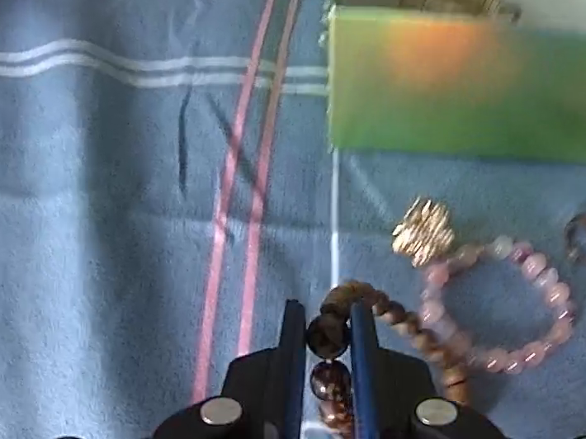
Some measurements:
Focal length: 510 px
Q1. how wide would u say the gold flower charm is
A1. 2.1 cm

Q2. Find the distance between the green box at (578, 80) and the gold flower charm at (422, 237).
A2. 8.7 cm

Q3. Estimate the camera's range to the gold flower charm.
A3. 18.3 cm

